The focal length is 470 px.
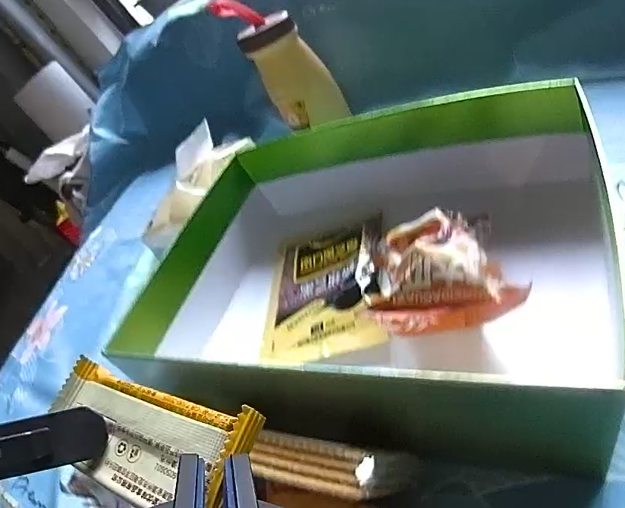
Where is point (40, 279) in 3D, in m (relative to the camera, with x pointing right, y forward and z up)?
(-1.198, 1.835, -0.076)

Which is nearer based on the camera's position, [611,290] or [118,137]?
[611,290]

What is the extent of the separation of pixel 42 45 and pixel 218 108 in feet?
2.903

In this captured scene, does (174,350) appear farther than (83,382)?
Yes

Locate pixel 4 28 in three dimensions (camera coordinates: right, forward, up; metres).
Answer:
(-0.833, 1.050, 0.724)

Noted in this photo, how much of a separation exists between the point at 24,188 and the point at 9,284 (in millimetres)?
1114

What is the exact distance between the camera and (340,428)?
205 millimetres

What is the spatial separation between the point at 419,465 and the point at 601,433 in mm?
88

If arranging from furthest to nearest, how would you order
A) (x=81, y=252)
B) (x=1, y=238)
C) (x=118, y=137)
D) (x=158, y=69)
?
(x=1, y=238) > (x=118, y=137) > (x=158, y=69) > (x=81, y=252)

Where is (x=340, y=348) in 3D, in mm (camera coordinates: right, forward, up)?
(16, 262, -53)

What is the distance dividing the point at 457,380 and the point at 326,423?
85mm

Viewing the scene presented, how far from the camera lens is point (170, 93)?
670 millimetres

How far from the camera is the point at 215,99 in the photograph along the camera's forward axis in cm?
62.9

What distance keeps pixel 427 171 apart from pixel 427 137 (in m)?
0.028

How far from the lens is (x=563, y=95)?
24.2 centimetres

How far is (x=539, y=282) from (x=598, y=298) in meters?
0.036

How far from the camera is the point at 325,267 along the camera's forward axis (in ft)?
1.041

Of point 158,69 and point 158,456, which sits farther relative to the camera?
point 158,69

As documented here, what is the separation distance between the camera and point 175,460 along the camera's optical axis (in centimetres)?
12.7

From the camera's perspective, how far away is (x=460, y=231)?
0.227 m

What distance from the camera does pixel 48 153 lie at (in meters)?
0.785

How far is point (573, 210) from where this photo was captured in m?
0.262

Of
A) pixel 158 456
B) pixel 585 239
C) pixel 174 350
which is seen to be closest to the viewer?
pixel 158 456
